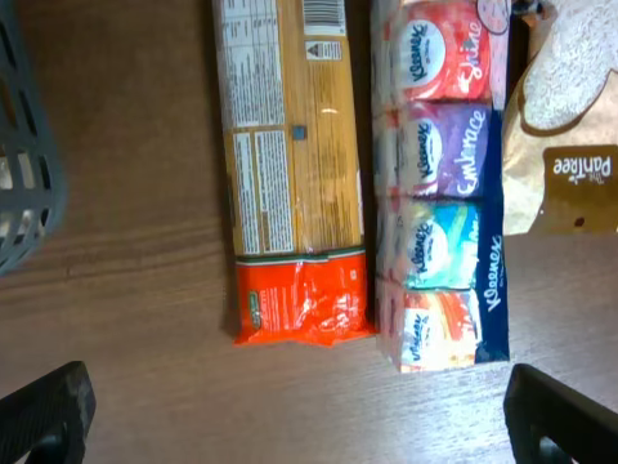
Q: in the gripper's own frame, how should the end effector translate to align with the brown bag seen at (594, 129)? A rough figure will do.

0.21 m right and 0.01 m up

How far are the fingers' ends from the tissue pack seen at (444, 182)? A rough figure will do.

about 0.18 m

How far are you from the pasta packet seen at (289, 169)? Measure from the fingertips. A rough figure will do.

about 0.18 m

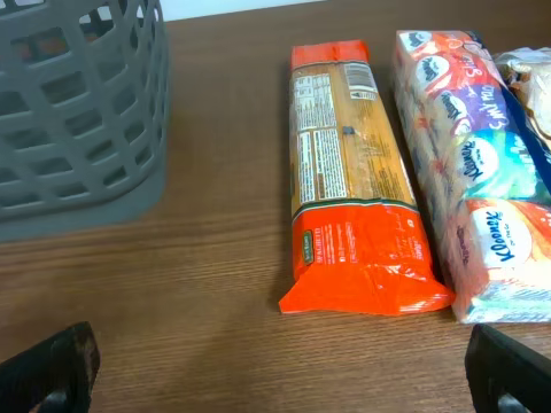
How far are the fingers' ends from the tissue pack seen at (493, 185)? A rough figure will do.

about 0.17 m

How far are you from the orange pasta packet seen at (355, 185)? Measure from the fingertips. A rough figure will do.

about 0.17 m

